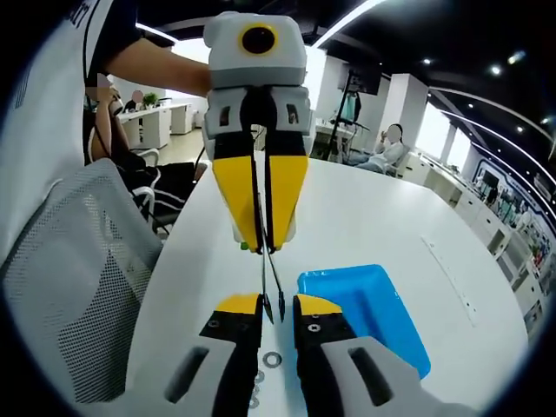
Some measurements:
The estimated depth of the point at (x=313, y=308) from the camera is 8.8 centimetres.
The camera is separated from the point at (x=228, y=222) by 31.2 centimetres.
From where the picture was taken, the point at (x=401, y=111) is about 276.3 centimetres away.
